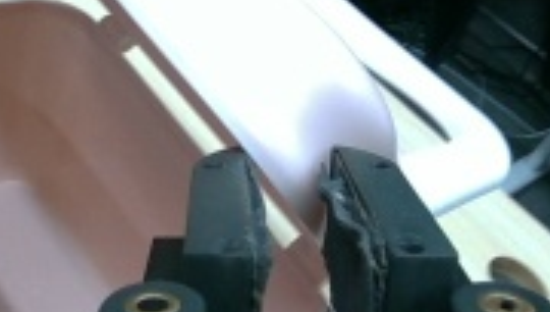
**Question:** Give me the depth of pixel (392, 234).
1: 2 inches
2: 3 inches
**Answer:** 2

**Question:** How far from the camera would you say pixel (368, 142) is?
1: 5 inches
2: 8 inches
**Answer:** 1

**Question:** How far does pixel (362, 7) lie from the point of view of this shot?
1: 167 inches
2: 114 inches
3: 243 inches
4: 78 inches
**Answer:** 4

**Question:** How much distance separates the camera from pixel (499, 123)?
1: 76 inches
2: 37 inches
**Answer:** 1

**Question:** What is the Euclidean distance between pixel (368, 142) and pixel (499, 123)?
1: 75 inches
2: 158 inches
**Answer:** 1

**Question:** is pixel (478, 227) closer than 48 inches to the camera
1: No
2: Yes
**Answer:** 2

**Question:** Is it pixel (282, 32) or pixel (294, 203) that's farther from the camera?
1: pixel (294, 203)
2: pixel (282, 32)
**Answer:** 2

